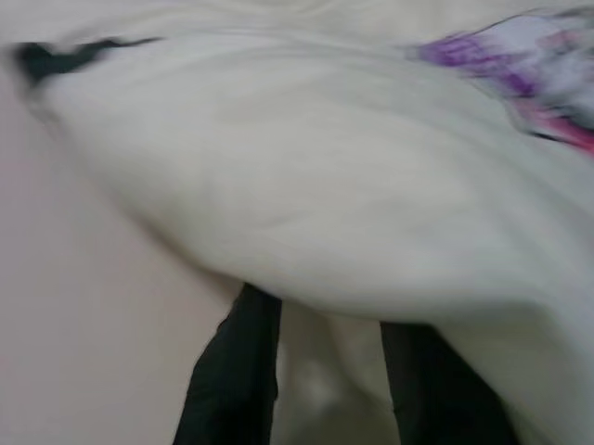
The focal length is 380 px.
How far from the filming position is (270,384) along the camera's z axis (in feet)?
0.23

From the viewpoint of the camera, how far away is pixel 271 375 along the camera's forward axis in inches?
2.86

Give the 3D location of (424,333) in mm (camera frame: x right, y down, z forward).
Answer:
(24, 21, 73)

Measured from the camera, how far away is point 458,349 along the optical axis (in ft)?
0.24

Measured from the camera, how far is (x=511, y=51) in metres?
0.20

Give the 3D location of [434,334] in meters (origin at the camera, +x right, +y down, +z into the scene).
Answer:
(0.026, 0.021, 0.073)

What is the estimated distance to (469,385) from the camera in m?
0.07

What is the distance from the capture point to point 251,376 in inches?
2.66

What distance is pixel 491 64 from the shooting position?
193 millimetres

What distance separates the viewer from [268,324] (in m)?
0.08

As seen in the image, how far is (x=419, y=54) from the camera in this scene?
20.5cm
